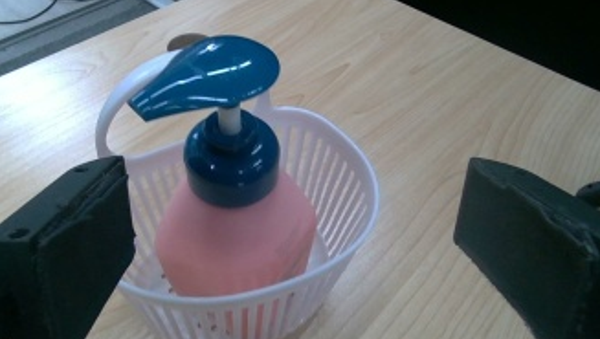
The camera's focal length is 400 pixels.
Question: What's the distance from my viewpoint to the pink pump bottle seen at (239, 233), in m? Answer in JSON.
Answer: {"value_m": 0.159}

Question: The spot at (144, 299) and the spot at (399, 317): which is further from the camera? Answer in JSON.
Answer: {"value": "spot at (399, 317)"}

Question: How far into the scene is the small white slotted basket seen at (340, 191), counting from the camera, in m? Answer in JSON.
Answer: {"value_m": 0.225}

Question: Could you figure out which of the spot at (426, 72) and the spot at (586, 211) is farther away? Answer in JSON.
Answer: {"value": "spot at (426, 72)"}

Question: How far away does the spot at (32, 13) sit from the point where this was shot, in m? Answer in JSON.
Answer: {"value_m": 1.550}

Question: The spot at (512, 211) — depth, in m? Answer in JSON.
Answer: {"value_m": 0.084}

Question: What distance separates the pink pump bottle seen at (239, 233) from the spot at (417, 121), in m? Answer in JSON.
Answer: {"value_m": 0.255}

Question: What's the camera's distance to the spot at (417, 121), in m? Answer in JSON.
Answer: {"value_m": 0.368}

